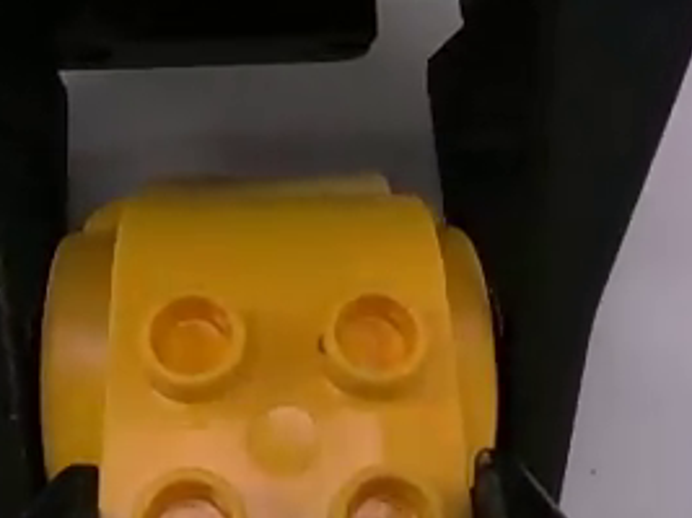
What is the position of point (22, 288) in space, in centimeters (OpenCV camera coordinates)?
(-3.6, 0.3, 11.1)

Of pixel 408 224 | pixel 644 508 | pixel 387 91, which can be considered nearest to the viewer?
pixel 408 224

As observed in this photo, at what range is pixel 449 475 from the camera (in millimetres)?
91

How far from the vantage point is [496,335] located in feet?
0.395

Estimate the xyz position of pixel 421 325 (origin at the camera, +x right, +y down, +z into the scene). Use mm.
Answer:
(7, 6, 93)

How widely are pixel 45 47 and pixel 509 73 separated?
0.058 metres

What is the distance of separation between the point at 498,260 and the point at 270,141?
0.061 meters

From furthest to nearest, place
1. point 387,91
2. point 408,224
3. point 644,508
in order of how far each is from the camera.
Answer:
point 387,91 → point 644,508 → point 408,224

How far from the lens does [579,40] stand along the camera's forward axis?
105 millimetres

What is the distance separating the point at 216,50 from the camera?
14.4 cm

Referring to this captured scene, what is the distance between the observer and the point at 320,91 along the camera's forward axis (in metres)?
0.176

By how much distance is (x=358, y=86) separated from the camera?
0.579 ft

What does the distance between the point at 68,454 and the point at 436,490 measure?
3.6cm

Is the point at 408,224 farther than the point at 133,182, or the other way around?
the point at 133,182

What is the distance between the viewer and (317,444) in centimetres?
9.0

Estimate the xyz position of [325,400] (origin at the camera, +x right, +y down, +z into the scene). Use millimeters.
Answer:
(-2, 12, 91)

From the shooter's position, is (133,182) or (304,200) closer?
(304,200)

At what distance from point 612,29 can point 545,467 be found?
5.2cm

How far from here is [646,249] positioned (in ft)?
0.541

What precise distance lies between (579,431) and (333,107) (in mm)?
66

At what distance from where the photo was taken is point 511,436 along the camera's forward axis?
122 millimetres

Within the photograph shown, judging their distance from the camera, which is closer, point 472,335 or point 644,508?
point 472,335

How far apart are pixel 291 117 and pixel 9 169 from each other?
71 mm
